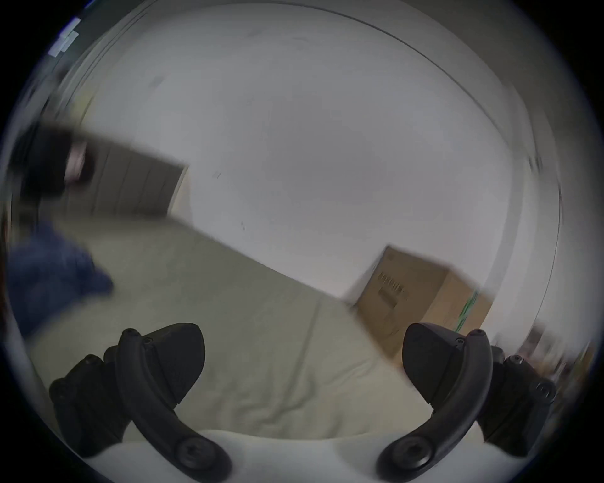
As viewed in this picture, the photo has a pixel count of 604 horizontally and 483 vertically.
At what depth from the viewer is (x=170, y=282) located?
50.3cm

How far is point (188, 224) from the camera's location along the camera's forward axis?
1.097 m

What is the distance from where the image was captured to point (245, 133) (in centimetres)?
102.6

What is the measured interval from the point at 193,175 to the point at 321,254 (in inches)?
41.27

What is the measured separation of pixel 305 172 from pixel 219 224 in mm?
660

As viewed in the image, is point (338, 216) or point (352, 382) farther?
point (338, 216)

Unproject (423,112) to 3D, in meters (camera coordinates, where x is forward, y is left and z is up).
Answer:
(0.967, -0.991, 1.051)

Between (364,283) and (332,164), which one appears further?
(364,283)

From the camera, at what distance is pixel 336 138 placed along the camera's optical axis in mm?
1035

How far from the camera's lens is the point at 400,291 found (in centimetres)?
78.1

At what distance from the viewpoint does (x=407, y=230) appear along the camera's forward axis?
3.630 ft

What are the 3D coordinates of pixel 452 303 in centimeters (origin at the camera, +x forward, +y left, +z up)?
(55.6, -64.6, -26.3)

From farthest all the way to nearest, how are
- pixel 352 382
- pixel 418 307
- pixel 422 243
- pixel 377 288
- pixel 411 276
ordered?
pixel 422 243
pixel 377 288
pixel 411 276
pixel 418 307
pixel 352 382

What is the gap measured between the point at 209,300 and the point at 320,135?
1113 mm

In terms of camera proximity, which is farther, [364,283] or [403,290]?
[364,283]

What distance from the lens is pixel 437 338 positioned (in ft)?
0.182

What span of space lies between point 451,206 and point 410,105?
2.839 feet

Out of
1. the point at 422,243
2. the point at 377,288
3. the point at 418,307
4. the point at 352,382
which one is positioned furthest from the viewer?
the point at 422,243

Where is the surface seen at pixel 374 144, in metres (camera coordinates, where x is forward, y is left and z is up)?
(1.034, -0.495, 0.663)

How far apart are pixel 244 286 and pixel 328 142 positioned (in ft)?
3.247

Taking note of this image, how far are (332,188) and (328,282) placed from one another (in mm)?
614

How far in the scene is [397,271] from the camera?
2.917ft

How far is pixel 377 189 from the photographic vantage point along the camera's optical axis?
107.8 centimetres
